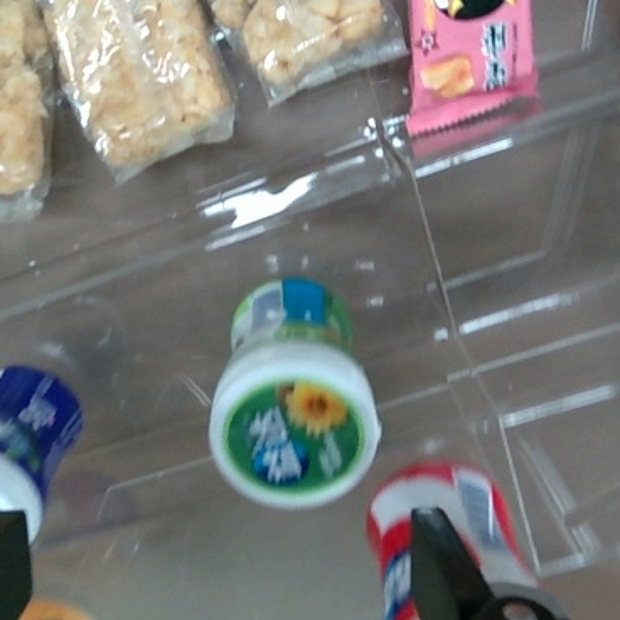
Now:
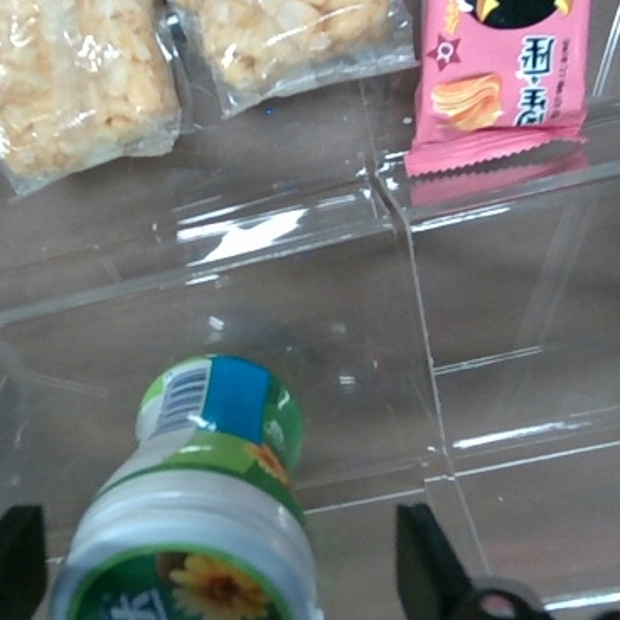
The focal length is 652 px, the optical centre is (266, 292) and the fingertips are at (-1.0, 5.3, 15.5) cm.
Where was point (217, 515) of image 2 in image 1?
[308, 360]
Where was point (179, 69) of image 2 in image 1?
[226, 72]
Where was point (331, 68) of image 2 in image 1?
[344, 61]
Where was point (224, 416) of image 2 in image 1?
[299, 311]
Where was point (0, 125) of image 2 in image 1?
[102, 130]
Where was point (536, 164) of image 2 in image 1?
[504, 116]
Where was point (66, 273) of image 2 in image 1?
[156, 237]
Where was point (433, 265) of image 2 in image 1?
[435, 202]
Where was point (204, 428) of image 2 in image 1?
[287, 319]
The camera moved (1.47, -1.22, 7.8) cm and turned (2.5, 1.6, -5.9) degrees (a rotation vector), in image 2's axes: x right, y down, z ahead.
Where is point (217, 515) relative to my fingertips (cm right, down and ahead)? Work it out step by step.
In image 1: (308, 360)
Lens distortion: small
With the camera's turn undone = (308, 360) rotated by (-2.5, -1.6, 5.9) degrees = (281, 392)
Disparity in y = 392 − 515 = -123 px
Pixels from centre = 392 − 292 = 100 px
Depth = (focal length × move down − pixels from centre × move ahead) ÷ disparity = (652 × (-1.22) − 100 × 7.8) ÷ (-123) = (-795.44 − 780) ÷ (-123) = -1575.44 ÷ (-123) = 12.8 cm
Right of the camera = (x − centre x) × depth ÷ focal length = (217 − 266) × 12.8 ÷ 652 = -1.0 cm
Down from the camera = (y − centre y) × depth ÷ focal length = (515 − 292) × 12.8 ÷ 652 = 4.4 cm
Offset = (right, down, depth) − fingertips = (-1.0, 4.4, 12.8) − (-1.0, 5.3, 15.5) = (0.0, -0.9, -2.7) cm
Between the fingers? maybe
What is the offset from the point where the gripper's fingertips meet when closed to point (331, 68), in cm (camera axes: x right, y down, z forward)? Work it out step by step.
In image 1: (344, 61)
Lens distortion: small
With the camera's turn undone = (344, 61) rotated by (-2.5, -1.6, 5.9) degrees = (346, 101)
Disparity in y = 101 − 68 = 33 px
Pixels from centre = 101 − 292 = -191 px
Depth = (focal length × move down − pixels from centre × move ahead) ÷ disparity = (652 × (-1.22) − (-191) × 7.8) ÷ 33 = (-795.44 − (-1489.8)) ÷ 33 = 694.36 ÷ 33 = 21.0 cm
Right of the camera = (x − centre x) × depth ÷ focal length = (331 − 266) × 21.0 ÷ 652 = 2.1 cm
Down from the camera = (y − centre y) × depth ÷ focal length = (68 − 292) × 21.0 ÷ 652 = -7.2 cm
Offset = (right, down, depth) − fingertips = (2.1, -7.2, 21.0) − (-1.0, 5.3, 15.5) = (3.1, -12.5, 5.5) cm
Between the fingers? no
